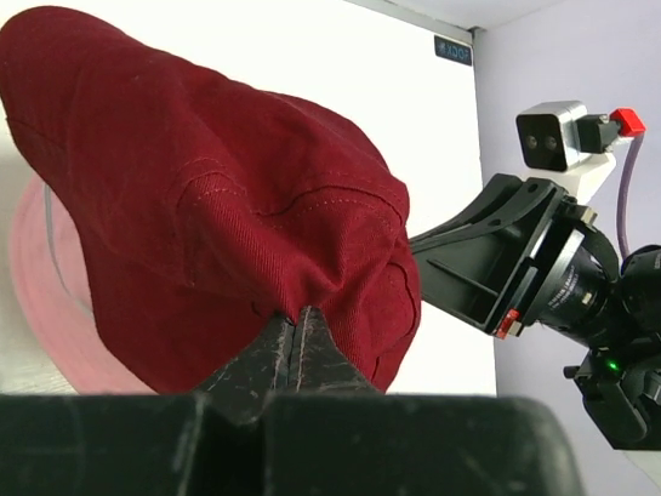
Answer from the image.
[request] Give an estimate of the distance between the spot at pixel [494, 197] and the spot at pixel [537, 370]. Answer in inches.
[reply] 25.9
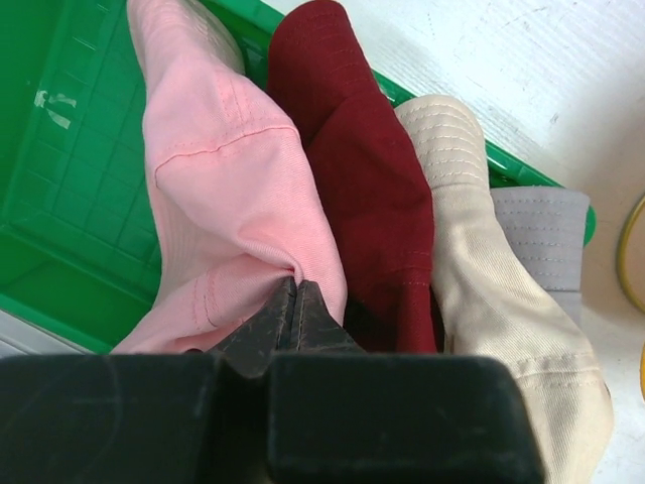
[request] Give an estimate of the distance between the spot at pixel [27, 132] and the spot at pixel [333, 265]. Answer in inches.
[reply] 10.7
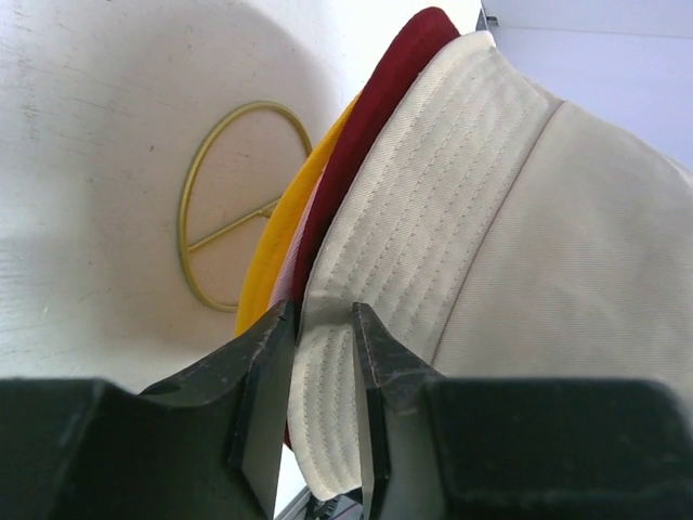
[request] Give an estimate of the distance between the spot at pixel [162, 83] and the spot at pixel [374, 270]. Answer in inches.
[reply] 5.7
